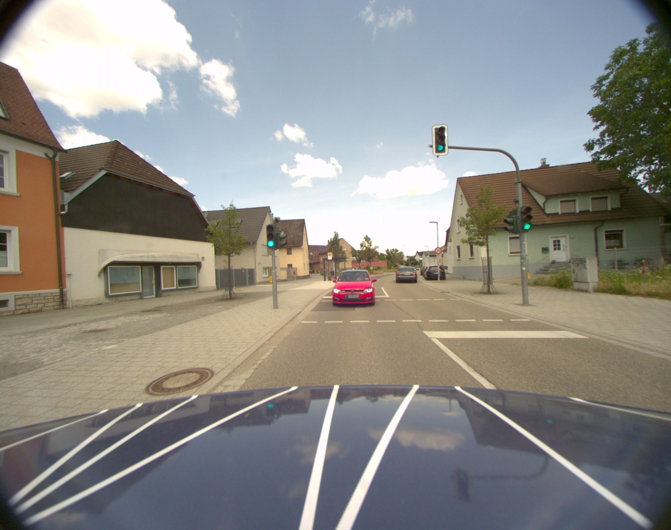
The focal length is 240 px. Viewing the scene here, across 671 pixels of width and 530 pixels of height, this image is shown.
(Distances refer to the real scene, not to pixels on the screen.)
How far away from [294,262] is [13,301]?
2918 cm

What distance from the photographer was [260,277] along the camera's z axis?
25345 millimetres

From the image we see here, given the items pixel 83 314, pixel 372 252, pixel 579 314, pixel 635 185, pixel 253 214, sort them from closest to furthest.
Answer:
pixel 579 314
pixel 83 314
pixel 635 185
pixel 253 214
pixel 372 252

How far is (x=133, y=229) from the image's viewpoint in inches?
555

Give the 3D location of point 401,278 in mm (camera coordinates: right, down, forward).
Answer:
(5352, 885, 19597)

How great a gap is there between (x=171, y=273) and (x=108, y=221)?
14.7 feet

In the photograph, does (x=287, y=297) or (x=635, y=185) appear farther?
(x=635, y=185)

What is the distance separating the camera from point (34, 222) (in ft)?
34.5

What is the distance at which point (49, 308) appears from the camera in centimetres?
1081

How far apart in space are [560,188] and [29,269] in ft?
106

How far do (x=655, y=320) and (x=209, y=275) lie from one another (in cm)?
2266

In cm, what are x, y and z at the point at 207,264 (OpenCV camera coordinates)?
(-1042, -28, 1895)

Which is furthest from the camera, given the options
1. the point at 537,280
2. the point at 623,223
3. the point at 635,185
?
the point at 623,223

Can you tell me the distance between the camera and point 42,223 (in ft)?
35.2

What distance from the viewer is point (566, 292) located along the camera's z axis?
11129mm

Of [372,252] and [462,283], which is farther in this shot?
[372,252]

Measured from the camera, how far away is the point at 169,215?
16193 mm

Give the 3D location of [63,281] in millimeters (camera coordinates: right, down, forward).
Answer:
(-13082, 671, 11269)

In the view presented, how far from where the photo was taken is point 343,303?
33.5 ft

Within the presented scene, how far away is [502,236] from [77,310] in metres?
27.1

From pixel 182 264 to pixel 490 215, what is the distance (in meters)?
19.3

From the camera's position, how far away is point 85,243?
12076 mm

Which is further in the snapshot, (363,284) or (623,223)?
(623,223)
